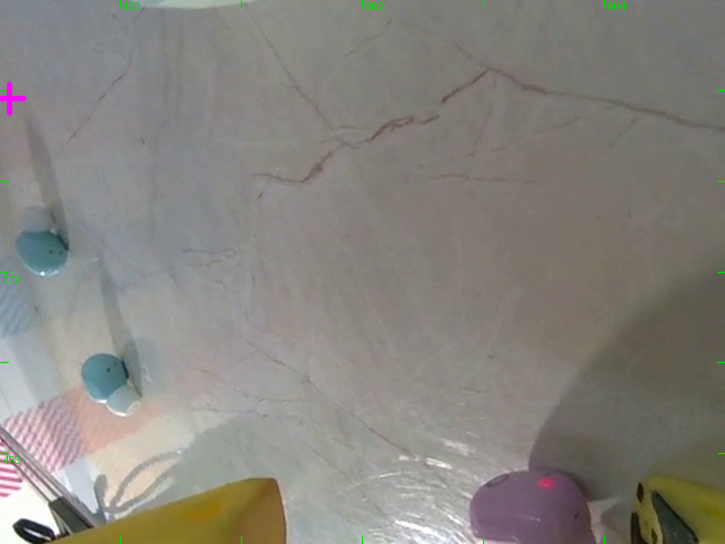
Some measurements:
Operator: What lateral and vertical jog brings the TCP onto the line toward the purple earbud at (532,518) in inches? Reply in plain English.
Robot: The end effector points straight at the purple earbud at (532,518) after shifting 0.5 in right and 0.1 in down.
